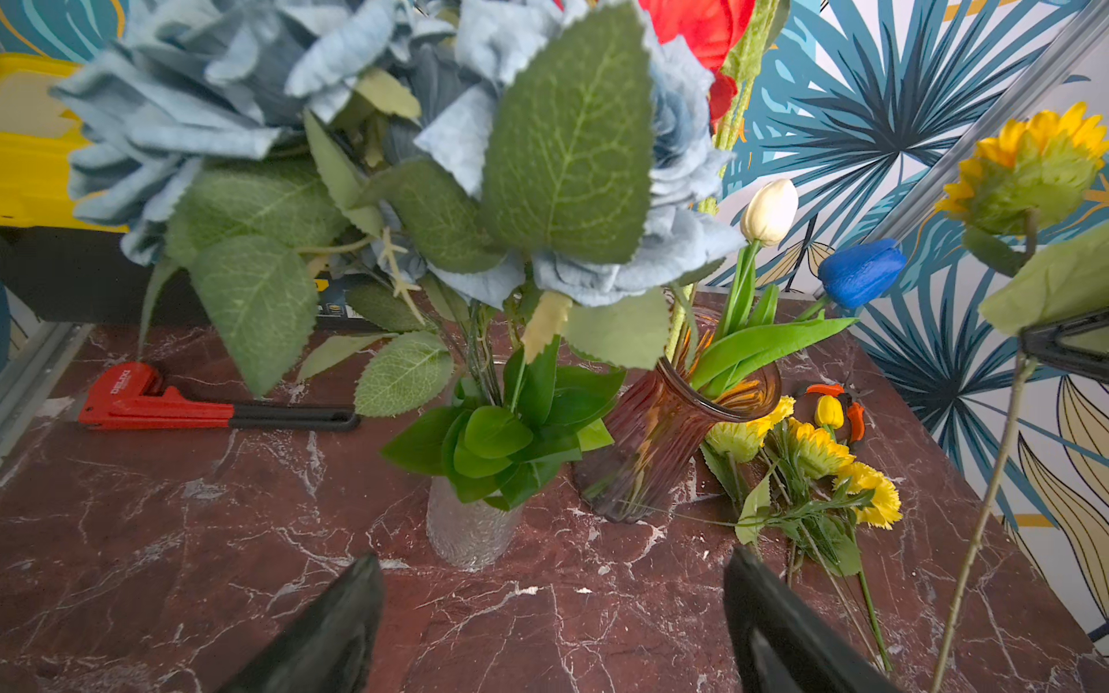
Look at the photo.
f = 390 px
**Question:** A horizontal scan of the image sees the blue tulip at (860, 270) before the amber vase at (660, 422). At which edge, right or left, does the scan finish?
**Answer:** Left

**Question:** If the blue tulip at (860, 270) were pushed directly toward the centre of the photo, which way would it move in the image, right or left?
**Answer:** Left

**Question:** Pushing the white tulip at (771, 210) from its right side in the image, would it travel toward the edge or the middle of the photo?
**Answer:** The middle

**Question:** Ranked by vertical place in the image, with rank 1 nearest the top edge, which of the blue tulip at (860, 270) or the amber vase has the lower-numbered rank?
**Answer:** The blue tulip

